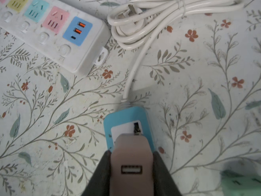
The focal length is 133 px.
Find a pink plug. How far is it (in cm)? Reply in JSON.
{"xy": [131, 170], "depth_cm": 7.9}
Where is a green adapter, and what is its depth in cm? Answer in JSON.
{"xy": [251, 191], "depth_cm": 11.9}
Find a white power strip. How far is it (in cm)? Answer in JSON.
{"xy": [31, 18], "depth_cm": 20.0}
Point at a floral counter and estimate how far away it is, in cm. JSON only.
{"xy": [237, 90], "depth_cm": 15.9}
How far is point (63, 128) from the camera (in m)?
0.187
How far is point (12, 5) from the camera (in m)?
0.214
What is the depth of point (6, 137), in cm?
19.9
